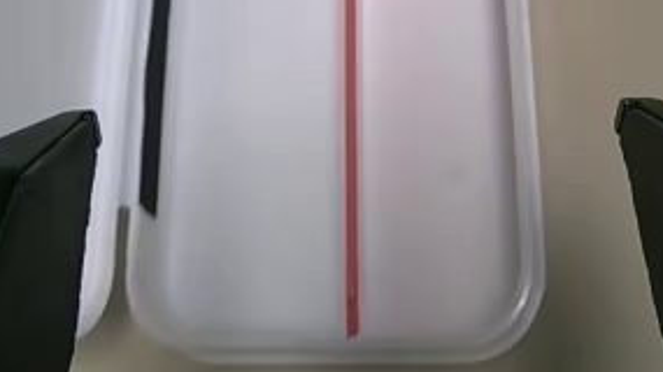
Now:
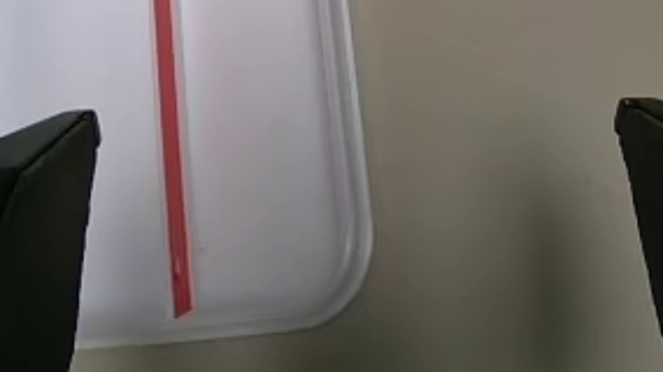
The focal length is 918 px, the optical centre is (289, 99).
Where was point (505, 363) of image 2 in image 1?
out of view
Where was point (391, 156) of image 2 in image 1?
[569, 205]
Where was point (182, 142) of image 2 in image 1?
[359, 174]
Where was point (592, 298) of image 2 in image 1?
out of view
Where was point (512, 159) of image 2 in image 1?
out of view
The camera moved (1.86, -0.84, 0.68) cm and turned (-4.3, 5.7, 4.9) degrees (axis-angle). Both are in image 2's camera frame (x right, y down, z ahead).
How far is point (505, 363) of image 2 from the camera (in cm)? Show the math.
Same point in image 1: out of view, so can't triangulate
Estimated depth ≈ 17.0 cm
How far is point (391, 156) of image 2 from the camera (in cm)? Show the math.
Same point in image 1: (569, 205)
Lens distortion: small
With the camera's turn undone = (569, 205) rotated by (4.3, -5.7, -4.9) degrees = (476, 114)
Shift in x = 476 - 391 = 85 px
Pixels from centre = 476 - 289 = 187 px
Depth = (focal length · move right - pixels from centre · move ahead) / shift = (918 · 1.86 - 187 · 0.68) / 85 = (1707.48 - 127.16) / 85 = 1580.32 / 85 = 18.6 cm
